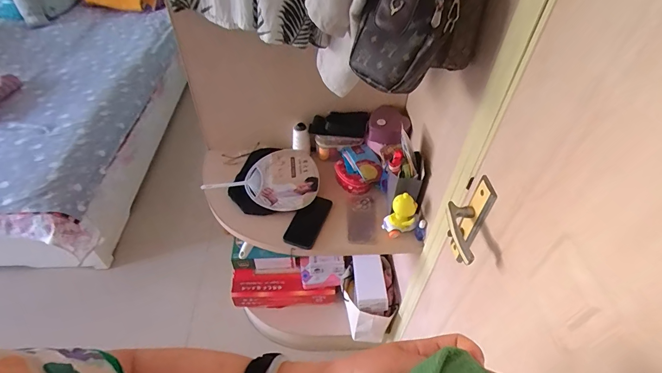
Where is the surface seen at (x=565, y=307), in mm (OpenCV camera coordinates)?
(272, 140, 409)

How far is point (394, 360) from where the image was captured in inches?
11.31

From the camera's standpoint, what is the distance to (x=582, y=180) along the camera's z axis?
1.242 feet

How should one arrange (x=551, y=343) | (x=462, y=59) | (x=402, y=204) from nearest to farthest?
(x=551, y=343) < (x=462, y=59) < (x=402, y=204)

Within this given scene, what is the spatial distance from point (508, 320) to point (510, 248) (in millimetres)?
109

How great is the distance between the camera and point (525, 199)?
478 mm

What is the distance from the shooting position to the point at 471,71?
611 millimetres

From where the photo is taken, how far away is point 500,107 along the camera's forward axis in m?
0.528

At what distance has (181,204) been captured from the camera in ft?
5.883

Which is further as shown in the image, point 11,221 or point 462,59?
point 11,221

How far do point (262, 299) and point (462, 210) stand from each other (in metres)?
0.893

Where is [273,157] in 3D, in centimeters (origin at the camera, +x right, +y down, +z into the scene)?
(-16.5, -8.3, 100.8)

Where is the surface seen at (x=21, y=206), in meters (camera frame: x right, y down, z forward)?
(-1.033, 0.067, 1.177)

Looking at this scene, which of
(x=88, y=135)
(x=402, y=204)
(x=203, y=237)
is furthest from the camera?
(x=203, y=237)

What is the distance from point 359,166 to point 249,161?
318 mm

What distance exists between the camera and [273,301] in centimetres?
128.1

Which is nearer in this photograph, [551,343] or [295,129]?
[551,343]

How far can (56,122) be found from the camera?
4.619 ft

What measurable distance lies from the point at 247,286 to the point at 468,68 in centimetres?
99.4

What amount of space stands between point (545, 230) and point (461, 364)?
0.255 metres

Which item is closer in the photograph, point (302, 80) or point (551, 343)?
point (551, 343)

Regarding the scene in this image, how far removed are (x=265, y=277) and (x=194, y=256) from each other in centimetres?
59.3

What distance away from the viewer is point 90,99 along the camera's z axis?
1.524 m
